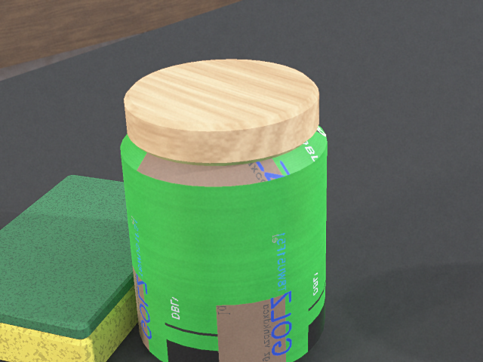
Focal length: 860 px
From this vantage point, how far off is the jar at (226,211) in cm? 28.1 cm
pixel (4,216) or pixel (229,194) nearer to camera pixel (229,194)
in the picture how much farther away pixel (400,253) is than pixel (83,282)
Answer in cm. 5.9 cm
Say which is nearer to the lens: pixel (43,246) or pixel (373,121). pixel (43,246)
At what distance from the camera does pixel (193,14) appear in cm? 382.7 cm
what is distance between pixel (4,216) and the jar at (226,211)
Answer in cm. 19.7 cm
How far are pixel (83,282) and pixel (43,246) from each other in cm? 3.6 cm
